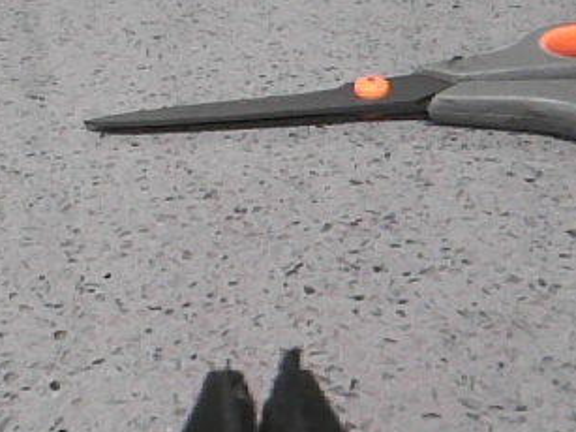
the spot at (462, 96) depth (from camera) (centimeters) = 25.6
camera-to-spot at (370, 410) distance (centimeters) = 17.5
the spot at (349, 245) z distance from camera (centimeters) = 21.3
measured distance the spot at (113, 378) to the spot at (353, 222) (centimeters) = 7.1
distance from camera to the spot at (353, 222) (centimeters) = 22.0
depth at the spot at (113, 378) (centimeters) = 17.9
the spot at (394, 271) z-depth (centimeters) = 20.6
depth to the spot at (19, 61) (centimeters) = 28.0
